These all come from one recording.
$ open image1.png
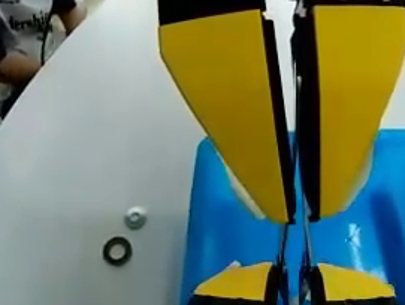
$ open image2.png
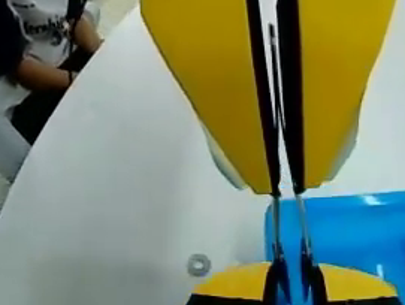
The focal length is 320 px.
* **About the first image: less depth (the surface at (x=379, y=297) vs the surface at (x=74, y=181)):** The surface at (x=379, y=297)
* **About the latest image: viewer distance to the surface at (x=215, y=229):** 21.9 centimeters
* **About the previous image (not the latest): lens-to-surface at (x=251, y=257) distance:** 16.7 centimeters
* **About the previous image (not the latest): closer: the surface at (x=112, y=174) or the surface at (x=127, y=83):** The surface at (x=112, y=174)
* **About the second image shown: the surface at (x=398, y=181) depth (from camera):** 21.9 centimeters
